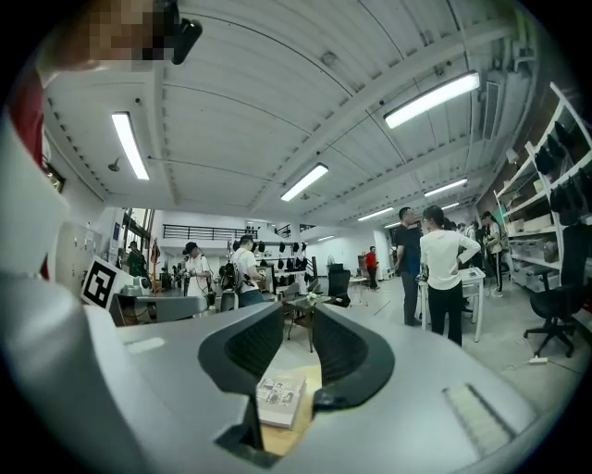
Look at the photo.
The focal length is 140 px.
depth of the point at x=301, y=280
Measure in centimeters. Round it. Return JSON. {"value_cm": 334}
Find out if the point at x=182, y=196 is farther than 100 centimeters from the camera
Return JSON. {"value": true}
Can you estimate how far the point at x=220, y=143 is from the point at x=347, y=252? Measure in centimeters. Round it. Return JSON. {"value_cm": 478}
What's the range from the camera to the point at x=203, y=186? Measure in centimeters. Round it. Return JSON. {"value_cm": 240}
